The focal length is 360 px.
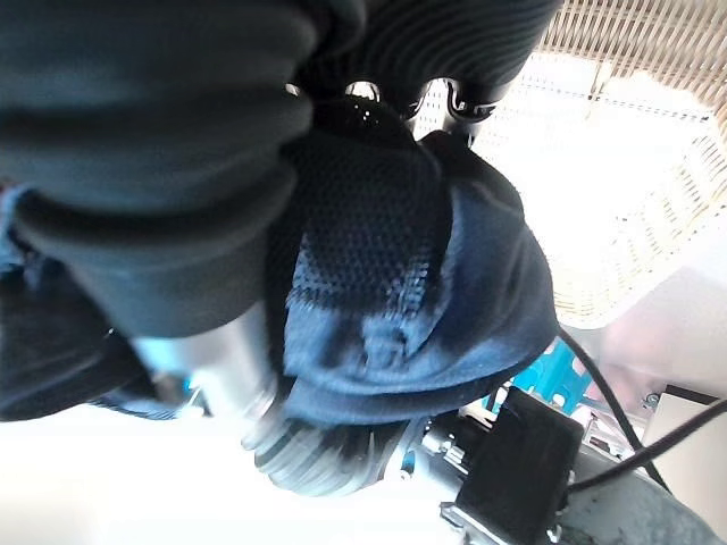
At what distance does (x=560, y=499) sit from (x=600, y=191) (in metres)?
0.36

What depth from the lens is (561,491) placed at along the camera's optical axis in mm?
130

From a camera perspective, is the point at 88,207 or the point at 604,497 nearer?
the point at 88,207

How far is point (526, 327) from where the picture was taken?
0.10 meters

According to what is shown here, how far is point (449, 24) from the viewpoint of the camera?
7.3 centimetres

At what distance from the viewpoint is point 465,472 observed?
0.15 metres

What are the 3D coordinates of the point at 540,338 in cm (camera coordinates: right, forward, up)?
(5.8, 10.8, -1.5)

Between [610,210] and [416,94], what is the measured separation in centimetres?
39.9

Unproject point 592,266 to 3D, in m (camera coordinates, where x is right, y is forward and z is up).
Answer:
(0.291, 0.429, 0.028)

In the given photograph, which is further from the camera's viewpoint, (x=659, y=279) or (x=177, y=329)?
(x=659, y=279)

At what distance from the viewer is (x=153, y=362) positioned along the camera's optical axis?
8.2cm

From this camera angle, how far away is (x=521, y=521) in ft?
0.41

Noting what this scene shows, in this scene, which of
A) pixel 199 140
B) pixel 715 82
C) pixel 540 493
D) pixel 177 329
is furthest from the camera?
pixel 715 82

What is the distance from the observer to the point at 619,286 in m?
0.39

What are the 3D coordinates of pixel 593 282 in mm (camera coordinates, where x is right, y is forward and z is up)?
(293, 429, 9)

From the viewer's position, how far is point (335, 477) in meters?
0.14

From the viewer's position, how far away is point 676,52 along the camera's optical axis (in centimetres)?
30.3

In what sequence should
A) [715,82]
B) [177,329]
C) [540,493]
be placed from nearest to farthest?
1. [177,329]
2. [540,493]
3. [715,82]

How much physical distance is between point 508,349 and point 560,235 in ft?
1.27

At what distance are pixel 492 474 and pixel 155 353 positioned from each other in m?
0.12

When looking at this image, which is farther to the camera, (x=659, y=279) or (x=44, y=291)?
(x=659, y=279)

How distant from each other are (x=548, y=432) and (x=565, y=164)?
336 millimetres
